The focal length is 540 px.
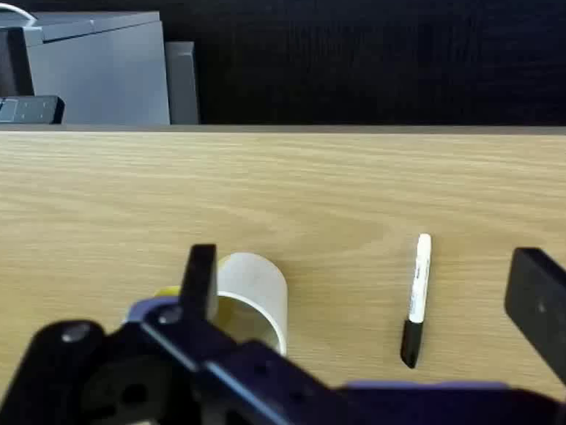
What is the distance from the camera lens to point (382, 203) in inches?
18.60

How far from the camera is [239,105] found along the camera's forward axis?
1245 mm

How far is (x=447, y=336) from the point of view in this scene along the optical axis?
0.52 m

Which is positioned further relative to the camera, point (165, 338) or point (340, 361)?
point (340, 361)

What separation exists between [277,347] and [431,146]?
0.683 feet

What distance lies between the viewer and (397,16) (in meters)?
1.10

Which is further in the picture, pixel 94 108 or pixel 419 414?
pixel 94 108

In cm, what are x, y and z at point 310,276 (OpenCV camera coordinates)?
(2.6, 6.1, 51.6)

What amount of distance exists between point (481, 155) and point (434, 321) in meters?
0.17

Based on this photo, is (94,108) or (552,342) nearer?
(552,342)

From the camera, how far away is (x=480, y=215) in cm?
46.1

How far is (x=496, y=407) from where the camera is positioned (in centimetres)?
9.3

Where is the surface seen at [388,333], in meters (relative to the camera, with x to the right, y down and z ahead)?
(0.102, 0.116, 0.525)

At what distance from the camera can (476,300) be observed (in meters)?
0.49

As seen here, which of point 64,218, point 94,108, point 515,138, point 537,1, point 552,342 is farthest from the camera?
point 537,1

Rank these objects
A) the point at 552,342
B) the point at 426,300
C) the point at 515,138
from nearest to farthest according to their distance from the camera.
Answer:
the point at 552,342
the point at 515,138
the point at 426,300

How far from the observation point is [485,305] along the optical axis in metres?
0.49

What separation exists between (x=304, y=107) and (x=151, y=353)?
114.1 centimetres

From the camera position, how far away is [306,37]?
115.0cm

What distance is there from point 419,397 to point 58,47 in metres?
0.85

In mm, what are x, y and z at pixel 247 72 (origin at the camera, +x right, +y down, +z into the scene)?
(-82, -318, 1208)

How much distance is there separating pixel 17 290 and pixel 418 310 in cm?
42.7

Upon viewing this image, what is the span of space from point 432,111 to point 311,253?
771 mm
